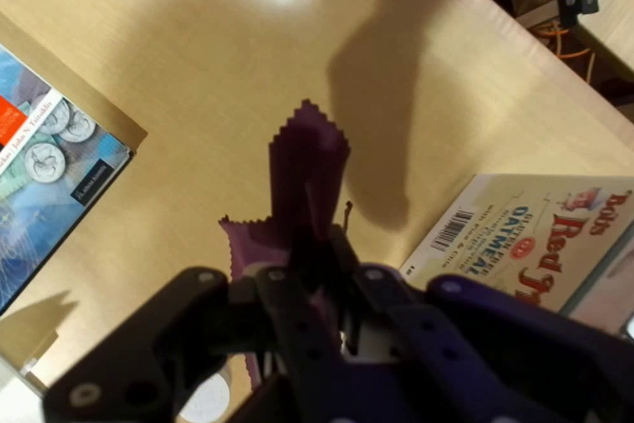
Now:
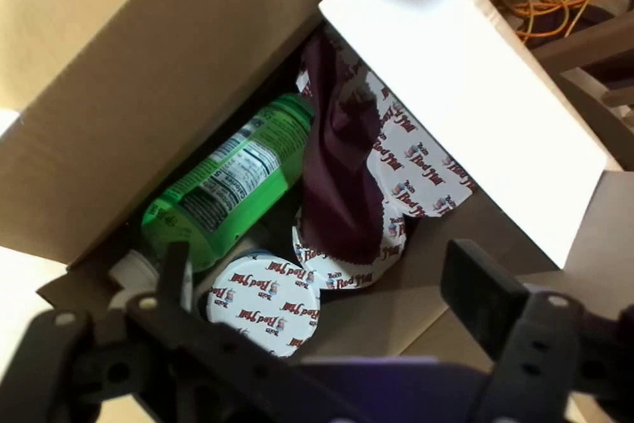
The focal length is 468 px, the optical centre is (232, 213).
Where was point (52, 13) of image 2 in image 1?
[191, 223]
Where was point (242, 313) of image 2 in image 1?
out of view
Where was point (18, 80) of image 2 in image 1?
hidden
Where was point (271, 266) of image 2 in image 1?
out of view
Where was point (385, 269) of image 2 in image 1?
out of view
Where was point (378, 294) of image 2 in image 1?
out of view
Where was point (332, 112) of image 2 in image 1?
hidden
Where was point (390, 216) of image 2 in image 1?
hidden
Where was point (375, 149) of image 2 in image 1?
hidden
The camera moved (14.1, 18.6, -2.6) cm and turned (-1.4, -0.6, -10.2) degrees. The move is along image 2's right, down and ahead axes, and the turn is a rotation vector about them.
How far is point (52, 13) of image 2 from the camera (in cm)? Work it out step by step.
In image 1: (191, 223)
Lens distortion: small
With the camera's turn undone = (191, 223) rotated by (1.4, 0.6, 10.2) degrees = (196, 205)
Parallax in y = 205 - 13 = 192 px
Pixels from centre = 205 - 213 = -8 px
Depth = (focal length · move down - pixels from centre · move ahead) / parallax = (468 · 18.6 - (-8) · (-2.6)) / 192 = (8704.8 - 20.8) / 192 = 8684 / 192 = 45.2 cm
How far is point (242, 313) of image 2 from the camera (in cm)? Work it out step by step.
In image 1: out of view, so can't triangulate
Depth by eye ≈ 37.6 cm
